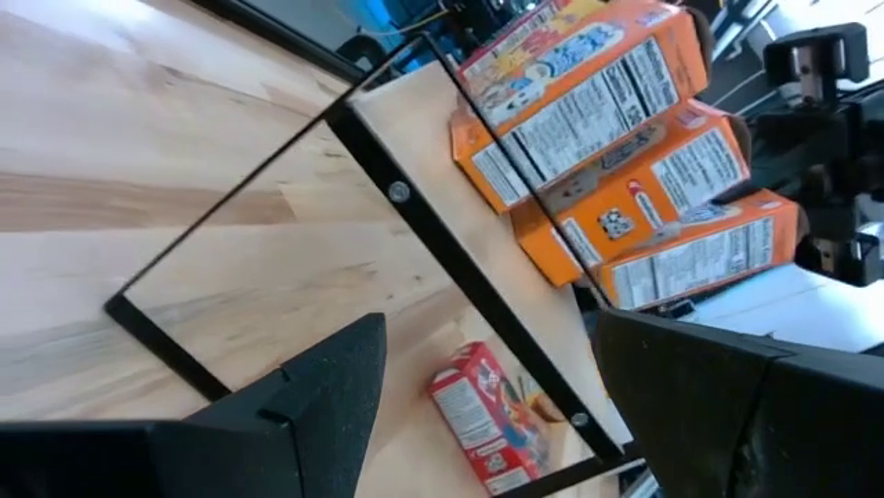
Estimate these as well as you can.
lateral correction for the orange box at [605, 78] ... right
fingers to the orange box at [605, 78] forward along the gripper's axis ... 0.116 m
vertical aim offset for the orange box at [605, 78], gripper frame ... up by 0.060 m
